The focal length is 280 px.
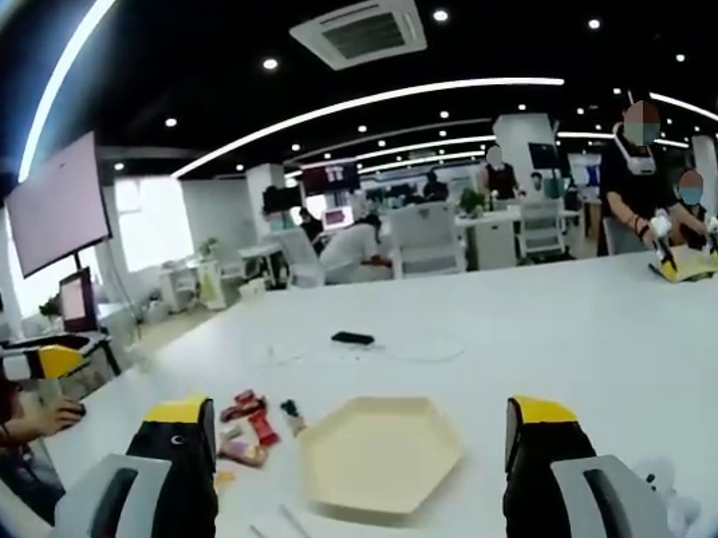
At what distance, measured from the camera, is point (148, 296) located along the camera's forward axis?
4.05 m

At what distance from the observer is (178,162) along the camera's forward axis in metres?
4.53

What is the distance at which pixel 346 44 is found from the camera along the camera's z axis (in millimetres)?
1855

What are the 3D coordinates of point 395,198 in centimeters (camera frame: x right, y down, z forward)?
(61.8, -118.3, 465.1)

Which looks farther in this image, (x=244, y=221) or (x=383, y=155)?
(x=244, y=221)

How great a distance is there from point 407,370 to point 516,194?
387.2 cm

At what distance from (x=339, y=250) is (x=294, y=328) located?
1.50 metres

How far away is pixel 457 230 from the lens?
195.4 cm

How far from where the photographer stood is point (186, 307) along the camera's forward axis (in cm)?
427.4

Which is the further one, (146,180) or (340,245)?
(146,180)

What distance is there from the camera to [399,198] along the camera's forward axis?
467.9 centimetres

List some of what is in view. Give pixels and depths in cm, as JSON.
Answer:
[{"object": "empty hexagonal tray", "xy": [377, 454], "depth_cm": 31.7}]

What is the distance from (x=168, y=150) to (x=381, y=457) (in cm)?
527.4

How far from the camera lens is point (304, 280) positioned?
216.2 centimetres

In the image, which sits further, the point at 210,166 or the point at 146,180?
the point at 210,166

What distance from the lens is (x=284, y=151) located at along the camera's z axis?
18.138 feet

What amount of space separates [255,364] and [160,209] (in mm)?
5453

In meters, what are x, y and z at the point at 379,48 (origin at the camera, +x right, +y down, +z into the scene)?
(0.181, -1.974, 1.974)
